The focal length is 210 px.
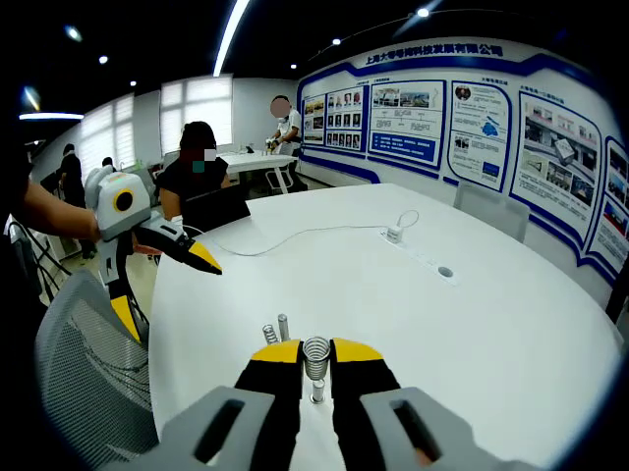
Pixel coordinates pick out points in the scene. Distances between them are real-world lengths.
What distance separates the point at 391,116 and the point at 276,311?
272.3 cm

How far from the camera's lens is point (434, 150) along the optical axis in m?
1.834

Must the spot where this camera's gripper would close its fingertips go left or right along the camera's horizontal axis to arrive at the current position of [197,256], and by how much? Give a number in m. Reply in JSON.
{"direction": "left", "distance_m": 0.143}

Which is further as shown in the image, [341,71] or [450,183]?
[341,71]

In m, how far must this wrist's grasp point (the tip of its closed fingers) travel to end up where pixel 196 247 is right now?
0.182

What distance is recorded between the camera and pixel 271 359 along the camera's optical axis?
0.255 feet

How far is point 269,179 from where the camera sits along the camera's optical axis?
2324 millimetres

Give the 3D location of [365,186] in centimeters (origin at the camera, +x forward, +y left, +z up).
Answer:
(104.3, -24.8, 29.7)

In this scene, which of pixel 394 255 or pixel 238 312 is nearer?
pixel 238 312

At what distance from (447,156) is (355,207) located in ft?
5.685

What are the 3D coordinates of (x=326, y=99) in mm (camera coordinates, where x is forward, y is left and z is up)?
(3135, -162, 2636)

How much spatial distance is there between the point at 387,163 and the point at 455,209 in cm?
190.7

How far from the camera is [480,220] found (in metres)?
0.744

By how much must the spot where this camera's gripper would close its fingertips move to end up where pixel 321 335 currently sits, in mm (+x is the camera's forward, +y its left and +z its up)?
(155, -2, -72)

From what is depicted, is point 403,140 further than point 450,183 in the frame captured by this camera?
Yes

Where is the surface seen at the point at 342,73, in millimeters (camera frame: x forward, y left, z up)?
(2566, -408, 2834)

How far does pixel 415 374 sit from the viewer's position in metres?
0.214

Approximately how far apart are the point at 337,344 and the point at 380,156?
2886 mm

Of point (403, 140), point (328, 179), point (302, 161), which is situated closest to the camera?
point (403, 140)

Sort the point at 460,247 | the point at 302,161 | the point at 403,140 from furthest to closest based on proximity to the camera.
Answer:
the point at 302,161 > the point at 403,140 > the point at 460,247

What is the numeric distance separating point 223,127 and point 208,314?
4597 millimetres

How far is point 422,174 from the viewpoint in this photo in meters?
2.087

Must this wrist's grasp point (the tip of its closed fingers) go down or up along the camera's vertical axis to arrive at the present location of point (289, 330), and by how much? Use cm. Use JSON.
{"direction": "down", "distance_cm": 6.7}

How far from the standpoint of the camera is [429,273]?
1.344 ft

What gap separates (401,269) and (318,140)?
12.890 feet

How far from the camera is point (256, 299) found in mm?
339

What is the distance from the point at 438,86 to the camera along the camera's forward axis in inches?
56.96
